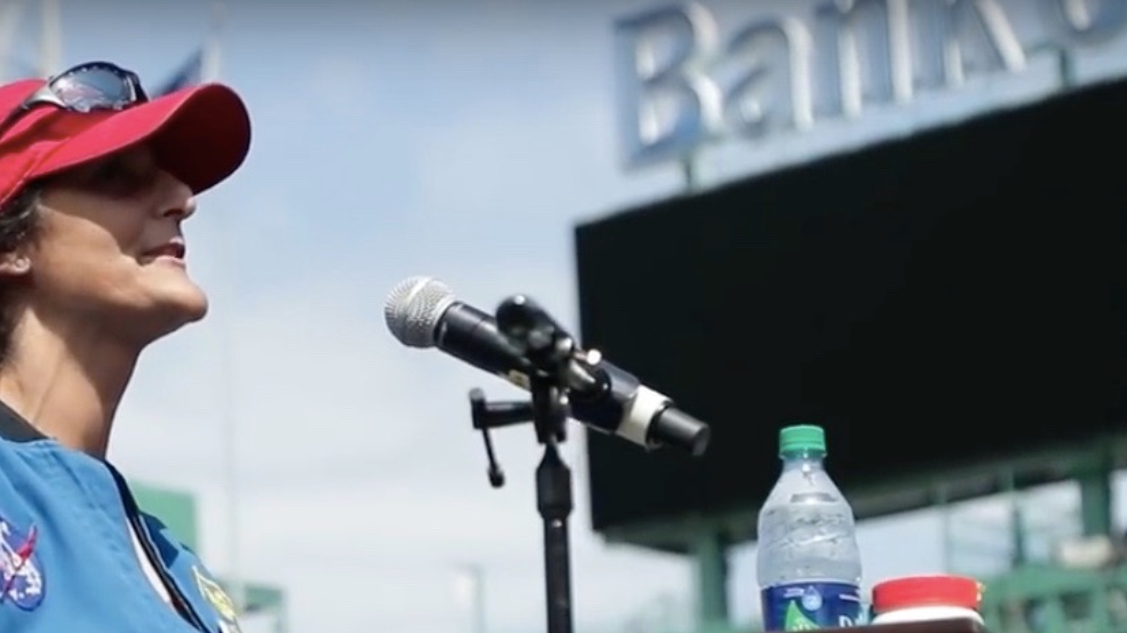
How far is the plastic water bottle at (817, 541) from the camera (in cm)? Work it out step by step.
Edge pixels: (796, 425), (814, 630)
True span across the line of sight ~ 18.6 cm
Apparent span = sqrt((814 - 796)**2 + (630 - 425)**2) = 206 px
Focal length ~ 2740 px
Distance = focal length * true span / apparent span = 2740 * 18.6 / 206 = 247.4 cm
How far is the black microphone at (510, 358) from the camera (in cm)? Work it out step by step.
Edge pixels: (391, 291), (708, 433)
True span across the line of sight ~ 27.4 cm
Apparent span = sqrt((708 - 391)**2 + (433 - 291)**2) = 347 px
Distance = focal length * true span / apparent span = 2740 * 27.4 / 347 = 216.4 cm
